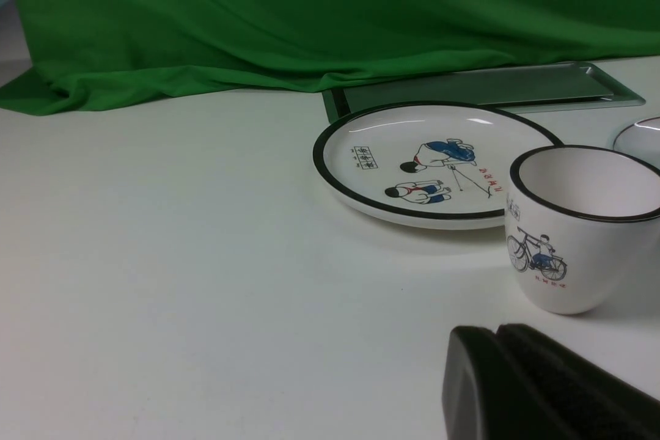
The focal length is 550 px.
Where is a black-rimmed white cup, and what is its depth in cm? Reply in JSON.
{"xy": [560, 217], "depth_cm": 25.8}
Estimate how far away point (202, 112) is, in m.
0.573
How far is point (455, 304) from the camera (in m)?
0.317
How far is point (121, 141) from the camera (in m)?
0.524
